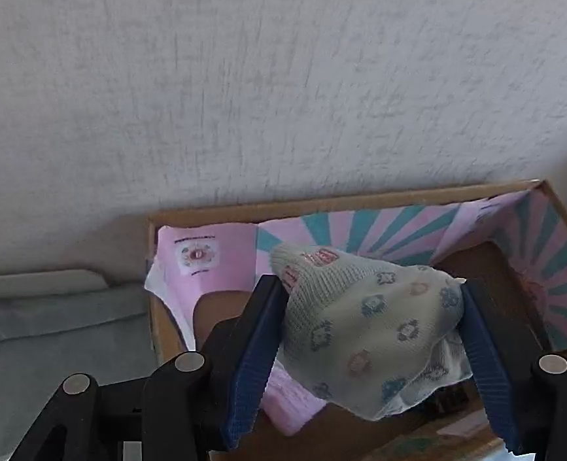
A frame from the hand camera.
Checking: how far is the spot at pixel (498, 108) from my camera right now (millimetres)? Leave out the unit. Answer: 201
Which object has the greater depth, the spot at pixel (427, 361) or the spot at pixel (519, 227)? Answer: spot at pixel (519, 227)
What is the distance between the camera and the spot at pixel (131, 259) (millimetres)? Leave out the unit. Answer: 252
the spot at pixel (485, 307) vs the spot at pixel (501, 393), which is further away Answer: spot at pixel (485, 307)
Could you tell me how far apart the spot at pixel (485, 307) and the spot at pixel (519, 227) really are (millimetres)? Leave out the unit. Answer: 252
What is the distance between the camera and the spot at pixel (297, 320) (millimetres)? Leave out the unit. Answer: 113
